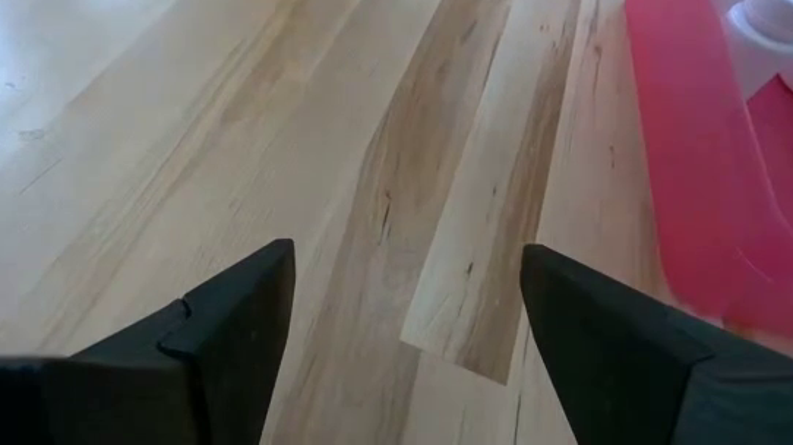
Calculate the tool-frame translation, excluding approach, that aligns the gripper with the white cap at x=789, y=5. 0.189 metres right, 0.060 metres up
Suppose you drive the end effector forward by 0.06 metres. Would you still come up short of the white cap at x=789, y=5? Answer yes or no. yes
